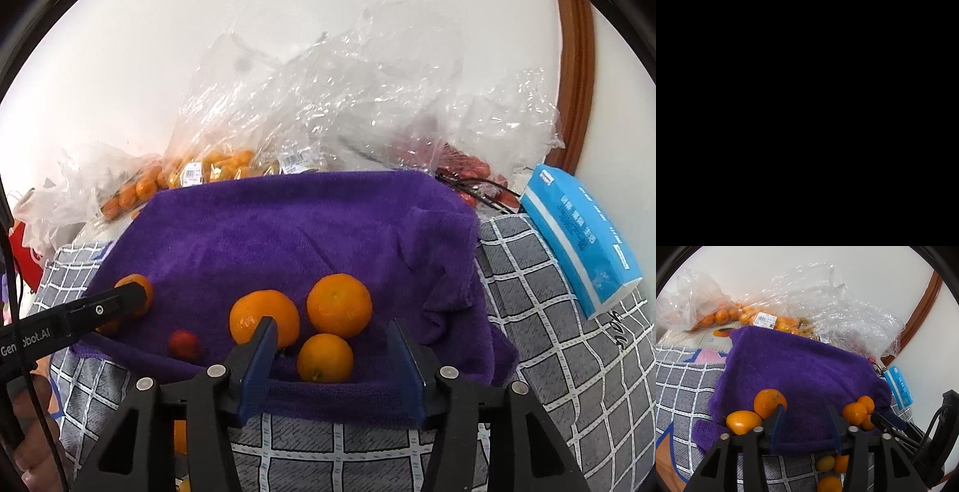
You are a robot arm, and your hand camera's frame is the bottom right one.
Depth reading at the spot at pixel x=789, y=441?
0.134 m
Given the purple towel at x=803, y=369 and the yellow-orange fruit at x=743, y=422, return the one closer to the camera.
the yellow-orange fruit
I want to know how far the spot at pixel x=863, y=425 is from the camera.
0.181 m
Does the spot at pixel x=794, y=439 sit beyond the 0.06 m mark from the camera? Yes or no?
yes
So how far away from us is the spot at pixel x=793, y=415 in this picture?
0.159 m
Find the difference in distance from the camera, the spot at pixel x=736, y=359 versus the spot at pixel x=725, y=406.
0.040 m
